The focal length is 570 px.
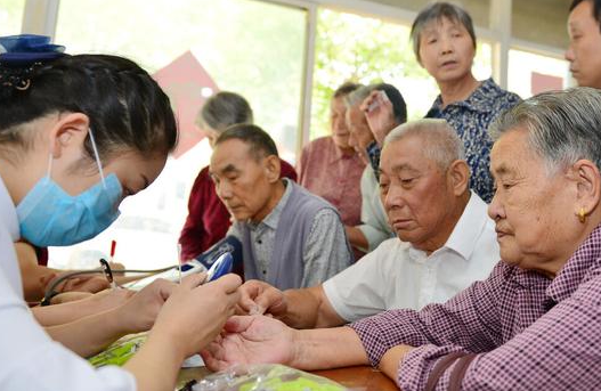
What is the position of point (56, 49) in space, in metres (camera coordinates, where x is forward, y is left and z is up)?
(1.04, 0.44, 0.26)

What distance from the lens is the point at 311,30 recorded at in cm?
415

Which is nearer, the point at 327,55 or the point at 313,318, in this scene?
the point at 313,318

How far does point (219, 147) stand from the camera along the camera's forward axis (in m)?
2.64

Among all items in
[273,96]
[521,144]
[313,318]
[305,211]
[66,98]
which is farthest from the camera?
[273,96]

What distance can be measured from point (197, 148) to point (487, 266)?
252 centimetres

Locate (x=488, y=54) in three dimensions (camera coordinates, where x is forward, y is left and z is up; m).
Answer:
(4.96, -1.66, 1.25)

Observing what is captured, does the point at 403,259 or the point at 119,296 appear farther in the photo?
the point at 403,259

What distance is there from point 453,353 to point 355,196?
216 cm

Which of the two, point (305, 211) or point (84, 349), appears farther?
point (305, 211)

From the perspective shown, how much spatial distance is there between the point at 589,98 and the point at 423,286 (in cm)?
82

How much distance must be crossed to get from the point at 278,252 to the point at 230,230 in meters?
0.46

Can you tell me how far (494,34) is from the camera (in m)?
4.88

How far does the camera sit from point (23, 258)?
2017 millimetres

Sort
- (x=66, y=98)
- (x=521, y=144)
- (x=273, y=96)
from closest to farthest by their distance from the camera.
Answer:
(x=66, y=98), (x=521, y=144), (x=273, y=96)

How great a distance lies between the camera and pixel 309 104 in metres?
4.16

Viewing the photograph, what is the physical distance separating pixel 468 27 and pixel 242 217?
1313 millimetres

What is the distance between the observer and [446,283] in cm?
175

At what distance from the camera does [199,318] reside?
0.98 m

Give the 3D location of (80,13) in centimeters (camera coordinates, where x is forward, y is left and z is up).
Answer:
(356, 136, 113)

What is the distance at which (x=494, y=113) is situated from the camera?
2.24m

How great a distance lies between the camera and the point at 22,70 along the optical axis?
983 millimetres

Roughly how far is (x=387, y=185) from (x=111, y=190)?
1094 millimetres
